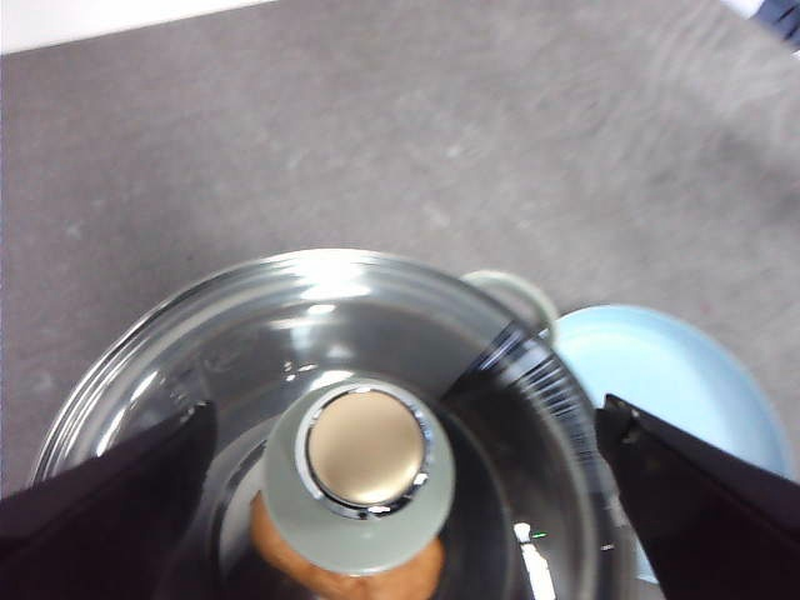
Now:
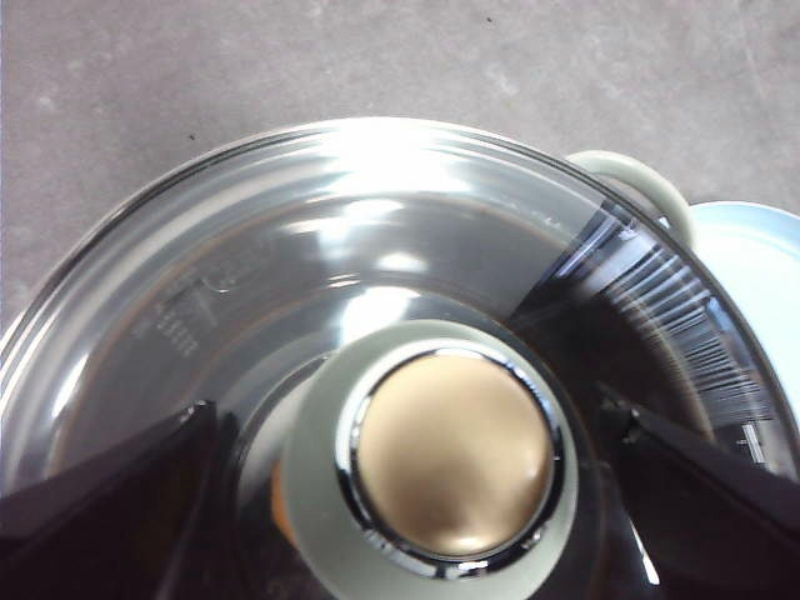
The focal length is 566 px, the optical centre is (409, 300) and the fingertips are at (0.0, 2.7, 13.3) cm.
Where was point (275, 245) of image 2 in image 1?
[258, 338]
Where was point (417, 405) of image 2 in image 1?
[344, 421]
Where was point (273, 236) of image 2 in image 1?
[257, 331]
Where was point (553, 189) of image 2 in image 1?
[453, 297]
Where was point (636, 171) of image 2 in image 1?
[516, 286]
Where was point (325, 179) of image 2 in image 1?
[296, 290]
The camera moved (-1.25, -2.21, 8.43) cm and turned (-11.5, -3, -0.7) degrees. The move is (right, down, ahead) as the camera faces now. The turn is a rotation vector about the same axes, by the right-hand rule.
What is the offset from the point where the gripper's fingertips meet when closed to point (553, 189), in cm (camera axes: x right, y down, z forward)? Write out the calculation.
In image 1: (453, 297)
Lens distortion: small
Without the rotation = (453, 297) rotated by (11.5, 3, 0.7) degrees = (485, 182)
Disparity in x = 485 - 553 = -68 px
Pixels from centre = 485 - 409 = 76 px
Depth = (focal length * move right - pixels from centre * move ahead) / disparity = (566 * (-1.25) - 76 * 8.43) / (-68) = (-707.5 - 640.68) / (-68) = -1348.18 / (-68) = 19.8 cm
Right of the camera = (x - centre x) * depth / focal length = (553 - 409) * 19.8 / 566 = 5.0 cm
Down from the camera = (y - centre y) * depth / focal length = (189 - 300) * 19.8 / 566 = -3.9 cm
From the fingertips = (right, down, depth) - fingertips = (5.0, -3.9, 19.8) - (0.0, 2.7, 13.3) = (5.0, -6.6, 6.5) cm
Would closing now pinch that exact spot? no
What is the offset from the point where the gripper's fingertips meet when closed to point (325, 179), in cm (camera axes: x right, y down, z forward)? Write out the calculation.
In image 1: (296, 290)
Lens distortion: small
Without the rotation = (296, 290) rotated by (11.5, 3, 0.7) degrees = (325, 174)
Disparity in y = 174 - 179 = -5 px, too small to triangulate
Depth: about 19.5 cm
Right of the camera = (x - centre x) * depth / focal length = (325 - 409) * 19.5 / 566 = -2.9 cm
Down from the camera = (y - centre y) * depth / focal length = (179 - 300) * 19.5 / 566 = -4.2 cm
From the fingertips = (right, down, depth) - fingertips = (-2.9, -4.2, 19.5) - (0.0, 2.7, 13.3) = (-2.9, -6.9, 6.2) cm
Would closing now pinch that exact spot? no
